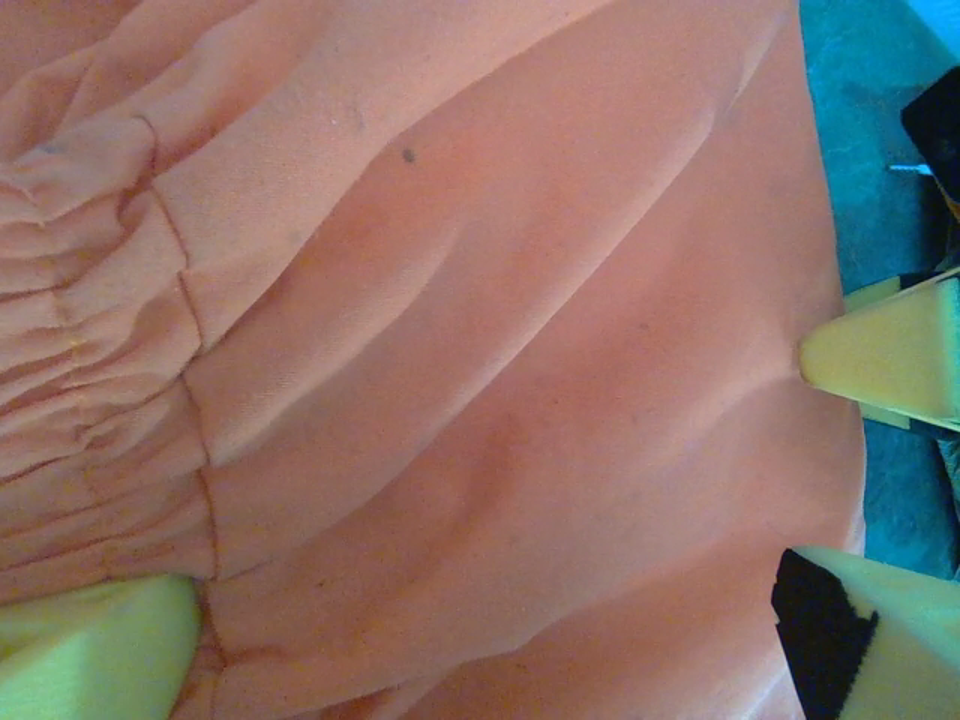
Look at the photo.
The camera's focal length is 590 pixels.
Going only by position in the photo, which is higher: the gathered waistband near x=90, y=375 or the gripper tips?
The gathered waistband near x=90, y=375
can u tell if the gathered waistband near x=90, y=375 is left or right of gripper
Left
